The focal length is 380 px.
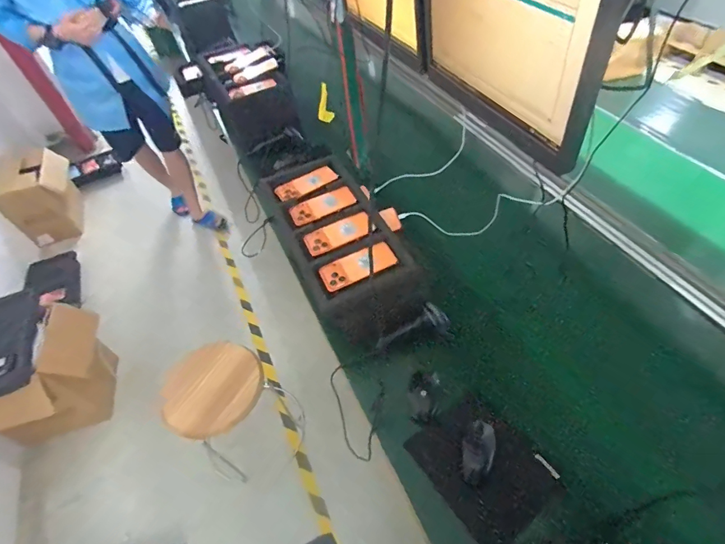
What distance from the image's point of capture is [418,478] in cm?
68.7

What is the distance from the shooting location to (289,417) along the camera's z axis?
1426mm

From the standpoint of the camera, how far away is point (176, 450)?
4.551 ft

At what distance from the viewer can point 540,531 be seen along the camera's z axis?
22.92 inches

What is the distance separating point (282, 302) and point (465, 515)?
4.411ft

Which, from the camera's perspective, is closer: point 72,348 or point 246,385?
point 246,385

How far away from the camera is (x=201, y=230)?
2.039 metres

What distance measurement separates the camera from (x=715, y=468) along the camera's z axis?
1.610 ft

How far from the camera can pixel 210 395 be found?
1096 millimetres

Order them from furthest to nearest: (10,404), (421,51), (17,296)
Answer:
(17,296)
(10,404)
(421,51)

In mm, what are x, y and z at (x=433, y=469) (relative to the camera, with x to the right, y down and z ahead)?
(132, 369, 687)

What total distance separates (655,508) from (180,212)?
2.343 metres

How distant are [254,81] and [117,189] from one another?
1.301 m

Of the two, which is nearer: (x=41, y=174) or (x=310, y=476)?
(x=310, y=476)

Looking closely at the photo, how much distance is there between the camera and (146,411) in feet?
4.632

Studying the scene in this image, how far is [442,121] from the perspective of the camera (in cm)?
116.7

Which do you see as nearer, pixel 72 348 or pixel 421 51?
pixel 421 51

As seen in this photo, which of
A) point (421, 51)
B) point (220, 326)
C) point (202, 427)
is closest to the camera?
point (421, 51)

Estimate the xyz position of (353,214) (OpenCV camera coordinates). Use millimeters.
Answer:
(-18, -131, 907)

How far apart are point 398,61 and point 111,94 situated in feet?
4.286

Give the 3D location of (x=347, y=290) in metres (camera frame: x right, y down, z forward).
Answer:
(-0.029, 0.039, 0.781)

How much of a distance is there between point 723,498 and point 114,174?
280.9 cm

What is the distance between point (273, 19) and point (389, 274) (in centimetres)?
127.2
